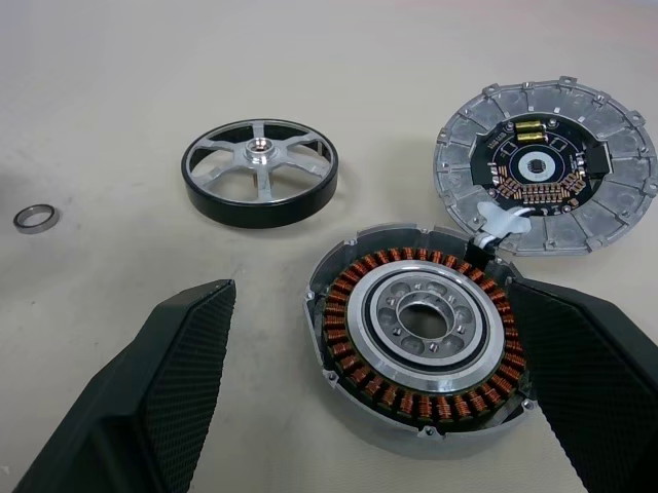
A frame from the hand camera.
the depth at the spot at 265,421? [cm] 14.3 centimetres
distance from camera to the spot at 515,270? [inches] 6.4 inches
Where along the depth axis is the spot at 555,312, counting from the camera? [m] 0.080 metres
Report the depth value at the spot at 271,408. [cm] 14.6 centimetres
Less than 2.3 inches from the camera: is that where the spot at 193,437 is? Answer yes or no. no
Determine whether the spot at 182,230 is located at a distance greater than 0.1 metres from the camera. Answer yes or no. yes
